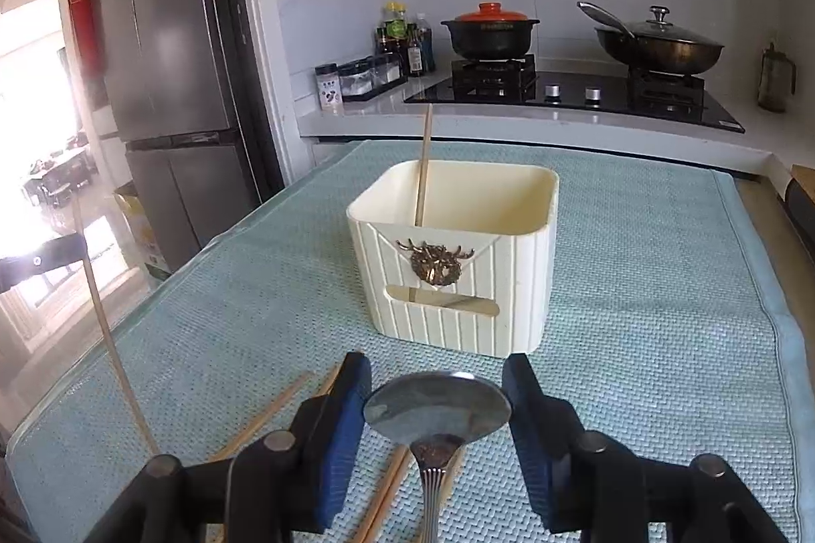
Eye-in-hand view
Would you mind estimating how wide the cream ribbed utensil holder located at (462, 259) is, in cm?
~15.5 cm
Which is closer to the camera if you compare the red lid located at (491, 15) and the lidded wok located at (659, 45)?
the lidded wok
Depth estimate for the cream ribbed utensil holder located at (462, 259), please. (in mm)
~297 mm
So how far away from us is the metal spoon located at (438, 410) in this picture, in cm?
~10.2 cm
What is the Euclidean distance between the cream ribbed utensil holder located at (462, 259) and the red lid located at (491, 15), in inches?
~32.9 in
